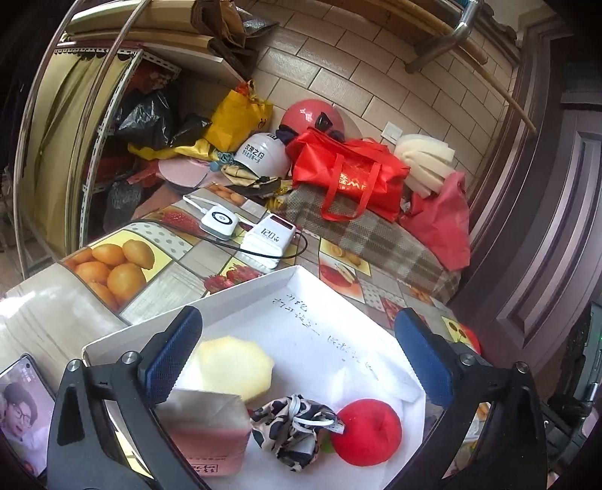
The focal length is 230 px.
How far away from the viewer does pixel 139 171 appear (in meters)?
0.706

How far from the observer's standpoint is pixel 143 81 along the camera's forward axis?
0.570 m

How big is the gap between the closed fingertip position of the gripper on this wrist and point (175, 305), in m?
0.152

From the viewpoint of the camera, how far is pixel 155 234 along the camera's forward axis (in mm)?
275

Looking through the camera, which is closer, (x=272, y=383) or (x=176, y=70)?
(x=272, y=383)

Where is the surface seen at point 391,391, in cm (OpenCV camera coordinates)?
(11.5, 17.8, 22.9)

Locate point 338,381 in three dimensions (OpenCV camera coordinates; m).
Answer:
(0.045, 0.151, 0.227)

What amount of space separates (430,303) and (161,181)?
3.282 ft

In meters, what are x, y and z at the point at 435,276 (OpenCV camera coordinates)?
(0.488, 0.107, 0.716)

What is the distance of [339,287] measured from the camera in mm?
435

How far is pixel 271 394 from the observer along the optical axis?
17.8cm

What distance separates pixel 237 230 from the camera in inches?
16.54

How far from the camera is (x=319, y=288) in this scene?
0.327m

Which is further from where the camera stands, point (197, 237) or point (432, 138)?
point (432, 138)

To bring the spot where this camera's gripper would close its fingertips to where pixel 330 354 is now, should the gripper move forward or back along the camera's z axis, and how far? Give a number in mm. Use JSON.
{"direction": "forward", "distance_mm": 131}

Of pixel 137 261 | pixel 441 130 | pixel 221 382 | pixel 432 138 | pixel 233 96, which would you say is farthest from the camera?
pixel 441 130

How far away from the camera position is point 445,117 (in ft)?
2.752

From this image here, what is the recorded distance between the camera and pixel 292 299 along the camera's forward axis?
1.073 feet

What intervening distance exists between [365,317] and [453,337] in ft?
1.296

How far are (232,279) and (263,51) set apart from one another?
1.071 m

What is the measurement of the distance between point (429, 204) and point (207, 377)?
0.839 metres

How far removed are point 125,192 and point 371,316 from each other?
2.950ft

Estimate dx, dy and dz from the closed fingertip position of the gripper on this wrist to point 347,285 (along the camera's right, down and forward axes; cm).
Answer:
(9.9, 4.4, 32.7)

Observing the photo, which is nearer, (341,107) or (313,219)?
(313,219)

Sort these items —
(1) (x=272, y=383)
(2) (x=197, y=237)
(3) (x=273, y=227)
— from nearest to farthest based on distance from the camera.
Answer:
(1) (x=272, y=383)
(2) (x=197, y=237)
(3) (x=273, y=227)

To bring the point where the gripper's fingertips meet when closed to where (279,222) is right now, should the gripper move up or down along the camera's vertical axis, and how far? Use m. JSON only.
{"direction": "up", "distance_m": 0.083}

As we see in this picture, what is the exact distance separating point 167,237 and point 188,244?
3.2cm
